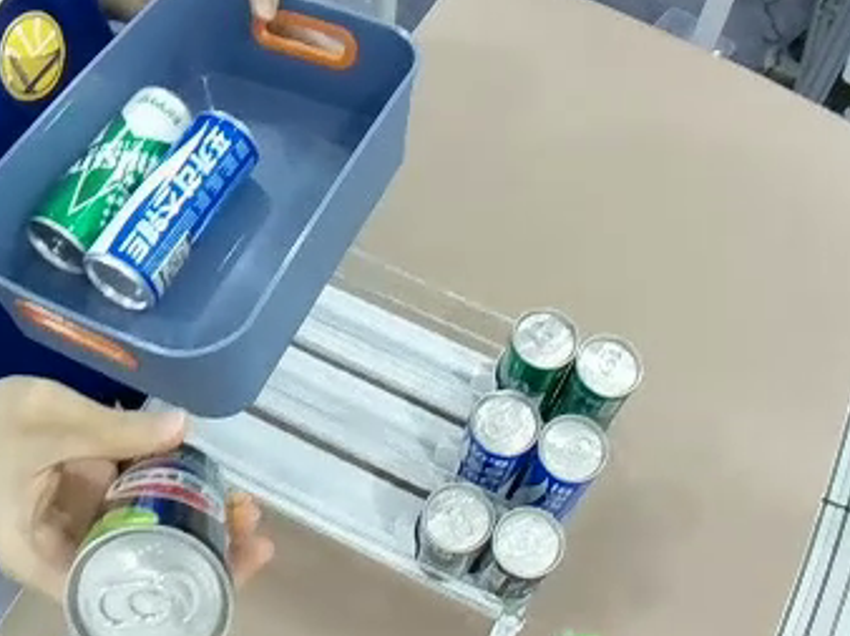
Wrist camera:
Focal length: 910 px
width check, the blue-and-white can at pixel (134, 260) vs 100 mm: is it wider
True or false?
false
